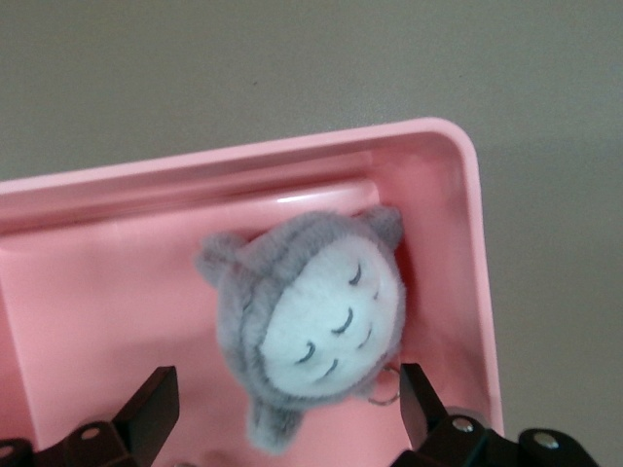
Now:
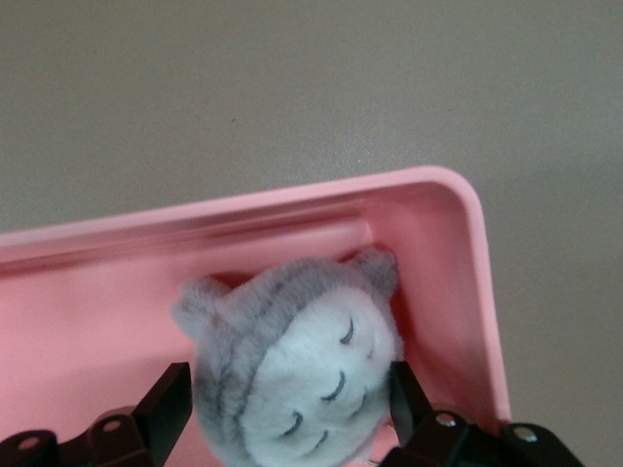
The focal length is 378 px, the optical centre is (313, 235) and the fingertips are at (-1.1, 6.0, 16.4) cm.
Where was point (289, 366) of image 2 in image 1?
[303, 303]
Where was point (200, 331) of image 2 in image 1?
[222, 276]
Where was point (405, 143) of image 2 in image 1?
[417, 108]
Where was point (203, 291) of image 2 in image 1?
[223, 243]
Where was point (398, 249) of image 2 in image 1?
[403, 205]
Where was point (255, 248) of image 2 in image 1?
[270, 206]
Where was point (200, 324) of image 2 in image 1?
[221, 271]
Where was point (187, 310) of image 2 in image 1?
[209, 260]
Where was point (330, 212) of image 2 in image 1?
[340, 172]
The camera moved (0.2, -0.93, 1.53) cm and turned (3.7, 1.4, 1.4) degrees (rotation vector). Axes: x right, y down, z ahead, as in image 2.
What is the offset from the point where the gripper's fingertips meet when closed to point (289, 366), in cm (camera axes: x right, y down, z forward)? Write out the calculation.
Same point in image 1: (303, 303)
Lens distortion: small
Corrected for the turn = (303, 303) rotated by (-3.7, -1.4, -1.4) degrees = (296, 329)
Parallax in y = 329 - 366 = -37 px
Pixels from centre = 329 - 235 = 94 px
Depth = (focal length · move down - pixels from centre · move ahead) / parallax = (378 · (-0.93) - 94 · 1.53) / (-37) = (-351.54 - 143.82) / (-37) = -495.36 / (-37) = 13.4 cm
Right of the camera = (x - centre x) · depth / focal length = (289 - 313) · 13.4 / 378 = -0.9 cm
Down from the camera = (y - centre y) · depth / focal length = (366 - 235) · 13.4 / 378 = 4.6 cm
From the fingertips = (right, down, depth) - fingertips = (-0.9, 4.6, 13.4) - (-1.1, 6.0, 16.4) = (0.2, -1.4, -3.0) cm
If I closed now, would that point be between the fingertips? maybe
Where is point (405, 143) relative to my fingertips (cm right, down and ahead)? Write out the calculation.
Same point in image 1: (417, 108)
Lens distortion: small
Corrected for the turn = (417, 108) rotated by (-3.7, -1.4, -1.4) degrees = (402, 133)
Parallax in y = 133 - 143 = -10 px
Pixels from centre = 133 - 235 = -102 px
Depth = (focal length · move down - pixels from centre · move ahead) / parallax = (378 · (-0.93) - (-102) · 1.53) / (-10) = (-351.54 - (-156.06)) / (-10) = -195.48 / (-10) = 19.5 cm
Right of the camera = (x - centre x) · depth / focal length = (405 - 313) · 19.5 / 378 = 4.7 cm
Down from the camera = (y - centre y) · depth / focal length = (143 - 235) · 19.5 / 378 = -4.7 cm
From the fingertips = (right, down, depth) - fingertips = (4.7, -4.7, 19.5) - (-1.1, 6.0, 16.4) = (5.8, -10.7, 3.1) cm
If I closed now, would that point be between the fingertips? no
